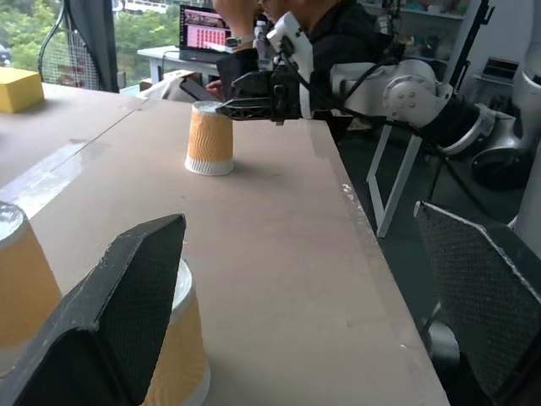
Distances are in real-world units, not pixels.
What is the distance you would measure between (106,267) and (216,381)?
6.70 inches

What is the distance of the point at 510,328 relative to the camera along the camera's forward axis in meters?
0.063

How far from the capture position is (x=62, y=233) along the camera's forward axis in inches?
12.04

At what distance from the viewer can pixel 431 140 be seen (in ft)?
1.255

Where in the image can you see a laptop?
[207,25]

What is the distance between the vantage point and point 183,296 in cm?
15.4

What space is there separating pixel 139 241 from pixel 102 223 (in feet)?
0.942

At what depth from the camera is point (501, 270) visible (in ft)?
0.215

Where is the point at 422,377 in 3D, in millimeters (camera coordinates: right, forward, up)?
(105, 230, -120)

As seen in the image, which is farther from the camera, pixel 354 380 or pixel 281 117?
pixel 281 117

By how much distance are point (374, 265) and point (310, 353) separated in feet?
0.422

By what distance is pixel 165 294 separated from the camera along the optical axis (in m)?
0.083

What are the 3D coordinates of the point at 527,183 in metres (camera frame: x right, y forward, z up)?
(0.242, 0.313, 0.021)

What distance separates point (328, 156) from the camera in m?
0.566

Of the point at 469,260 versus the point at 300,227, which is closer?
the point at 469,260

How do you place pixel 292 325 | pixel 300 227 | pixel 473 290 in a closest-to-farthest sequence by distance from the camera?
pixel 473 290
pixel 292 325
pixel 300 227

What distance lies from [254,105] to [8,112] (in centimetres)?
44.0

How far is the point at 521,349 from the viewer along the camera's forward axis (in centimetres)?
6.1
